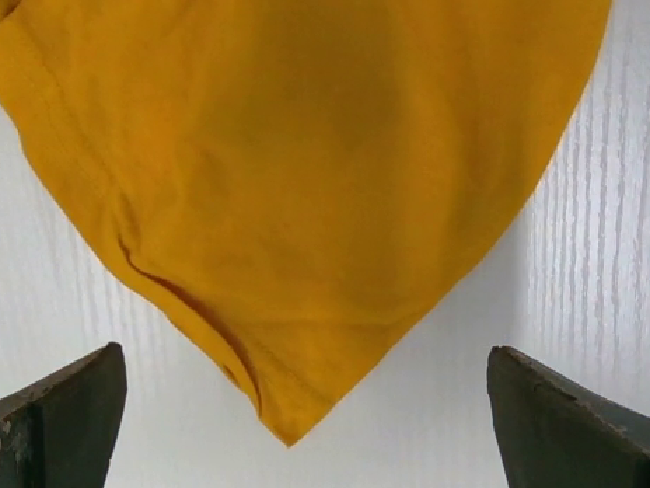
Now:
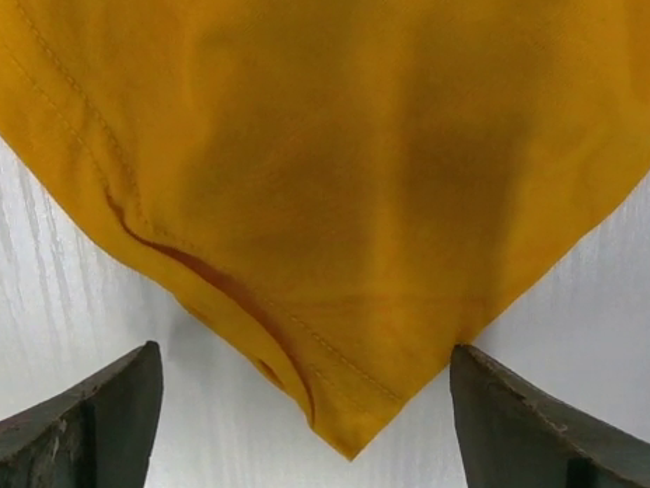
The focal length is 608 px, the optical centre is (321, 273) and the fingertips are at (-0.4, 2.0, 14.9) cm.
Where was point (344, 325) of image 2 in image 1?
[285, 342]
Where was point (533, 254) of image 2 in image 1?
[416, 297]
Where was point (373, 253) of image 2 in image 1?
[304, 289]
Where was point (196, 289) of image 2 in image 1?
[180, 310]
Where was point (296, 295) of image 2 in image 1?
[250, 318]
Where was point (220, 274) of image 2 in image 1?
[196, 300]
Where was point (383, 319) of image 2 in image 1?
[313, 338]
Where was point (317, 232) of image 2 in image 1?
[264, 272]
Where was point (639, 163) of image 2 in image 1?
[489, 229]
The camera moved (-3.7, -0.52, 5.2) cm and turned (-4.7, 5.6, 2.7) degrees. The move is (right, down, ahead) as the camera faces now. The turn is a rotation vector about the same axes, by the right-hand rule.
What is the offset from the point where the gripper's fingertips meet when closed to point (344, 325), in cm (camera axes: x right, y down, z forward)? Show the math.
Match in image 1: (285, 342)
Lens distortion: small
Corrected for the turn = (285, 342) rotated by (4.7, -5.6, -2.7) degrees = (227, 295)
Shift in x = 227 - 344 = -117 px
Pixels from centre = 227 - 321 = -94 px
Depth = (focal length * move right - pixels from centre * move ahead) / shift = (608 * (-3.7) - (-94) * 5.2) / (-117) = (-2249.6 - (-488.8)) / (-117) = -1760.8 / (-117) = 15.0 cm
Right of the camera = (x - centre x) * depth / focal length = (344 - 321) * 15.0 / 608 = 0.6 cm
Down from the camera = (y - centre y) * depth / focal length = (325 - 273) * 15.0 / 608 = 1.3 cm
From the fingertips = (right, down, depth) - fingertips = (0.6, 1.3, 15.0) - (-0.4, 2.0, 14.9) = (1.0, -0.7, 0.1) cm
Is that point where the fingertips would close? maybe
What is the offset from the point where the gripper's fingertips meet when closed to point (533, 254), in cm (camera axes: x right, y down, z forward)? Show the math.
Match in image 1: (416, 297)
Lens distortion: small
Corrected for the turn = (416, 297) rotated by (4.7, -5.6, -2.7) degrees = (356, 244)
Shift in x = 356 - 533 = -177 px
Pixels from centre = 356 - 321 = 35 px
Depth = (focal length * move right - pixels from centre * move ahead) / shift = (608 * (-3.7) - 35 * 5.2) / (-177) = (-2249.6 - 182) / (-177) = -2431.6 / (-177) = 13.7 cm
Right of the camera = (x - centre x) * depth / focal length = (533 - 321) * 13.7 / 608 = 4.8 cm
Down from the camera = (y - centre y) * depth / focal length = (254 - 273) * 13.7 / 608 = -0.4 cm
From the fingertips = (right, down, depth) - fingertips = (4.8, -0.4, 13.7) - (-0.4, 2.0, 14.9) = (5.2, -2.4, -1.2) cm
Is that point where the fingertips would close? no
